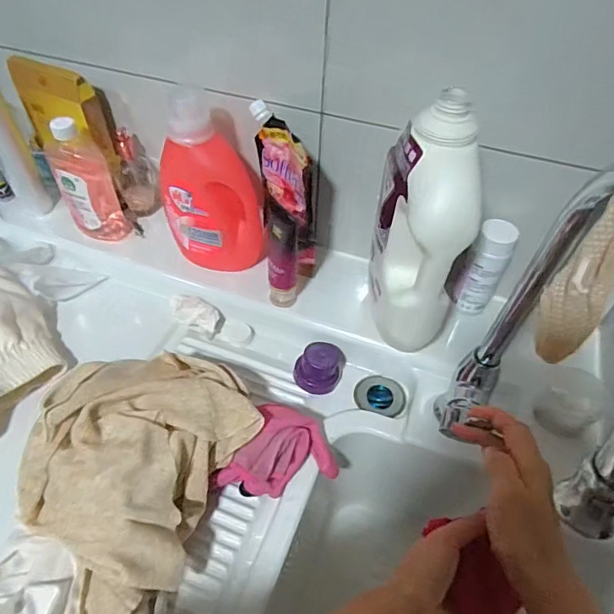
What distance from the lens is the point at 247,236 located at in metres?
0.649

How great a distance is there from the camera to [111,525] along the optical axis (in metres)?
0.389

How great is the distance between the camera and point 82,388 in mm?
480

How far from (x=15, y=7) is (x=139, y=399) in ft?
2.148

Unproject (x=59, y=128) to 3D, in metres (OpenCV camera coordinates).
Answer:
(-0.317, -0.228, 0.601)

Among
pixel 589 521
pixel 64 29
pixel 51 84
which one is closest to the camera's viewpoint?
pixel 589 521

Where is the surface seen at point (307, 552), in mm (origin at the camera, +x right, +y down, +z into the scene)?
(0, 321, 612)

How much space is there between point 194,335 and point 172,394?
0.592ft

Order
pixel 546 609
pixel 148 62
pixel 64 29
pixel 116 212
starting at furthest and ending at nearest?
pixel 148 62 → pixel 64 29 → pixel 116 212 → pixel 546 609

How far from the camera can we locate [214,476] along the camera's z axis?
0.492 metres

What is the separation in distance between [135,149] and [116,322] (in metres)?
0.266

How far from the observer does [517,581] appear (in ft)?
1.033

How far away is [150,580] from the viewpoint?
0.392 metres

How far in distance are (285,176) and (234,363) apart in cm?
25.5

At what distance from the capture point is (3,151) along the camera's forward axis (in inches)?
26.83

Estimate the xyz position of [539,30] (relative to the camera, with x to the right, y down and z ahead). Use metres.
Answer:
(0.259, -0.308, 0.539)

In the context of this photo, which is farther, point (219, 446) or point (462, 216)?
point (219, 446)

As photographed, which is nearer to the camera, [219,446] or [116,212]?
[219,446]

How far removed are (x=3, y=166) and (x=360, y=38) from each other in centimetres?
55.1

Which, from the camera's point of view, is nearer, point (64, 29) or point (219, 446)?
point (219, 446)

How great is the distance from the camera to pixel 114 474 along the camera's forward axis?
1.348 ft

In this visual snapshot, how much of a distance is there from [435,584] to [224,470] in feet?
0.796

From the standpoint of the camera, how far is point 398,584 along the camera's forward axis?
1.088ft
